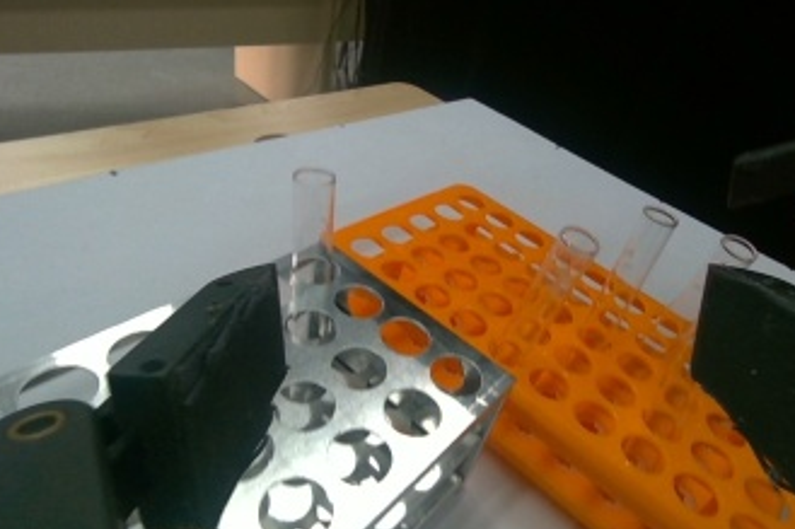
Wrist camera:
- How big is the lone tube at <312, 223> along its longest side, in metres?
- 0.045 metres
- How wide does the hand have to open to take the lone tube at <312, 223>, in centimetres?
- 1.4 centimetres
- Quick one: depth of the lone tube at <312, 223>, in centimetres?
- 19.1 centimetres
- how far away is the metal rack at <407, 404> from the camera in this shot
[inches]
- 6.7 inches
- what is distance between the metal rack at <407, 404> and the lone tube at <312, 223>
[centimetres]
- 7.4 centimetres
